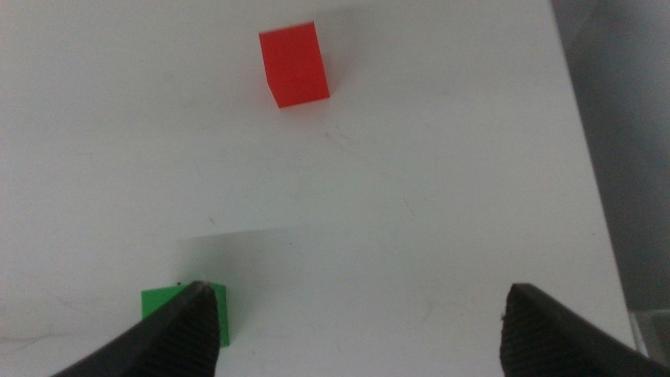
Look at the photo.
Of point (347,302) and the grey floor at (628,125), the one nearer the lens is point (347,302).
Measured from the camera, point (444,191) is 42 cm away.
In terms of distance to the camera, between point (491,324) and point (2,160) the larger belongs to point (2,160).
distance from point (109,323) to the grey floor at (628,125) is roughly 63 cm
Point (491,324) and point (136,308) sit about 30 cm from each other.
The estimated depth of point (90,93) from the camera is 47 cm.
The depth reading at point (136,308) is 41 cm.
